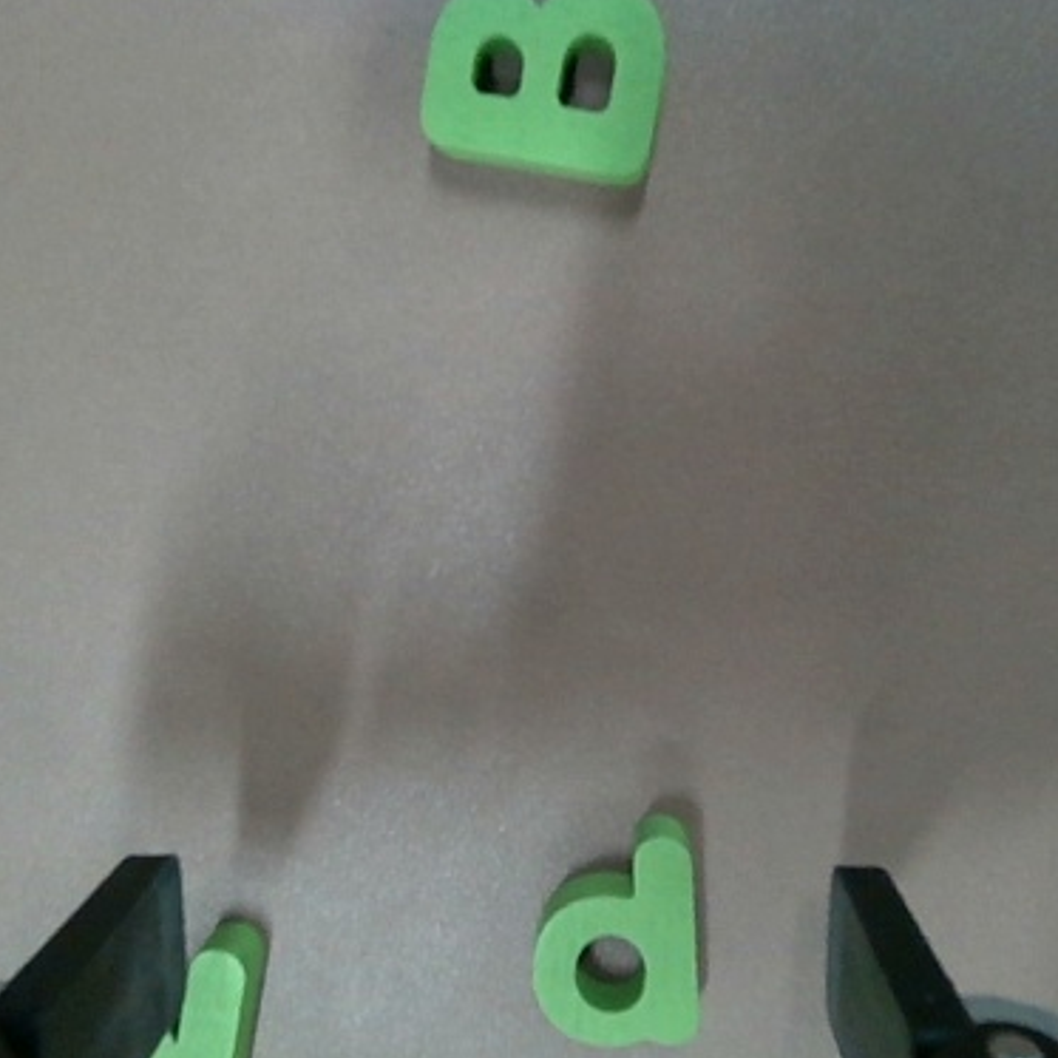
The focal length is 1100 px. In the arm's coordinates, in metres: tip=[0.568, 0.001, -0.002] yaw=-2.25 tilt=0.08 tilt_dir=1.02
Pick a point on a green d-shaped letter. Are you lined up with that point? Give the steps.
Green d-shaped letter: at (645, 903)
Where the gripper would land: (509, 909)
Offset right in the picture ≈ 0.020 m
Offset up in the picture ≈ 0.005 m
Picture right, in the arm's axes = (cos(yaw), sin(yaw)) = (cos(-2.25), sin(-2.25)) = (-0.628, -0.778)
Picture up, in the arm's axes = (-sin(yaw), cos(yaw)) = (0.778, -0.628)
Move = offset right × picture right + offset up × picture up = 0.020 × (-0.628, -0.778) + 0.005 × (0.778, -0.628) = (-0.009, -0.019) m
Goal = tip + move = (0.568, 0.001) + (-0.009, -0.019) = (0.559, -0.018) m
Distance to move = √((-0.009)² + (-0.019)²) = 0.021 m
Lined up (within 0.02 m)? 0.021 ≥ 0.02, so no
